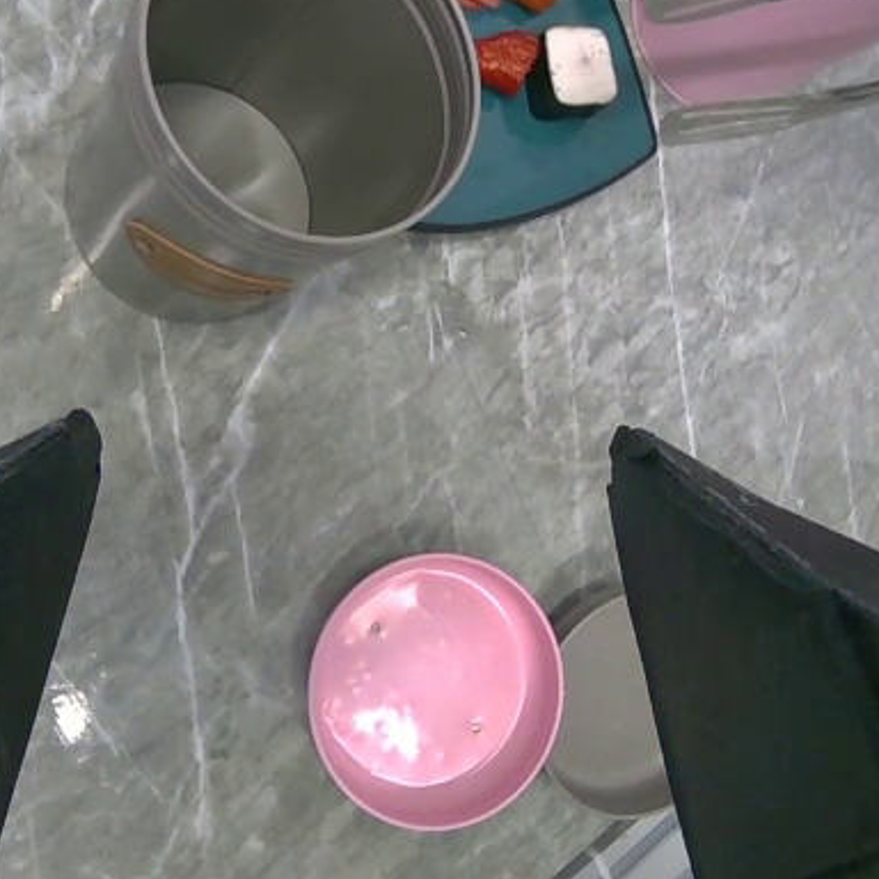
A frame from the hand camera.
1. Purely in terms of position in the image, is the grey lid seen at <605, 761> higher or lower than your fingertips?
lower
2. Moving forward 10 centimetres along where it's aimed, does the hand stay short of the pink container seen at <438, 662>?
no
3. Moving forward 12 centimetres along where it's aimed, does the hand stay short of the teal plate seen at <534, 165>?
yes
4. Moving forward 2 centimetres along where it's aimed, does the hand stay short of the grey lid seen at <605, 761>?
yes
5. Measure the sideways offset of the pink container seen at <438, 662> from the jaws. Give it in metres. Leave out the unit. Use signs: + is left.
-0.029
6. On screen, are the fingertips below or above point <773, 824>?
above
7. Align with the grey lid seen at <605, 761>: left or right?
right
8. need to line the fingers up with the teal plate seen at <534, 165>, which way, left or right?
right
